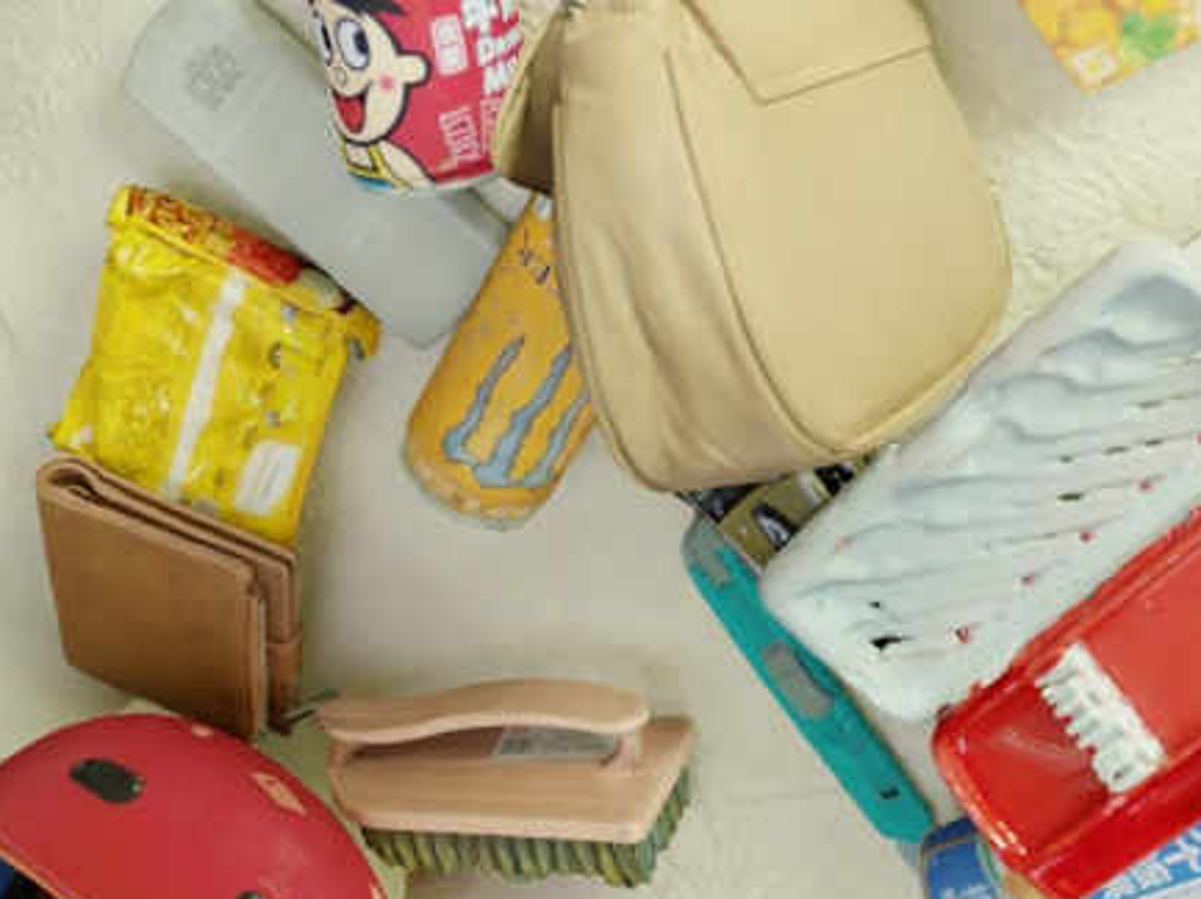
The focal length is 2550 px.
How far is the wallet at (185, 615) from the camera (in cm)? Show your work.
Opposite edges: (47, 460), (285, 730)
True span: about 13.9 cm
Span in pixels = sqrt((285 - 47)^2 + (730 - 460)^2) = 360 px
Distance from the camera = focal length * true span / span in pixels = 2550 * 13.9 / 360 = 98.5 cm
